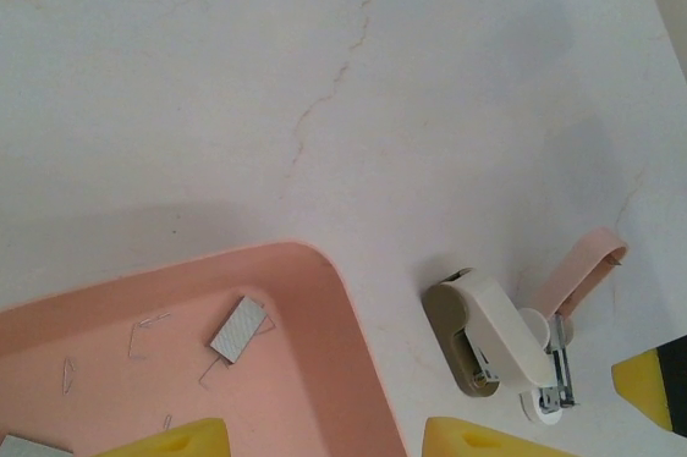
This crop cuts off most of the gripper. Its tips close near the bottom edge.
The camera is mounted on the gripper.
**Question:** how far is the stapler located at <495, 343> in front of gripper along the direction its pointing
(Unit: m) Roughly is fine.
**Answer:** 0.12

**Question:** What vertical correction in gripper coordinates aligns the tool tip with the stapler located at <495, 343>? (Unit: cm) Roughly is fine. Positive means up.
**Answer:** -6

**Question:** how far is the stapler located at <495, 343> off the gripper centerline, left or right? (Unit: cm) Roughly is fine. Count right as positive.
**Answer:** +8

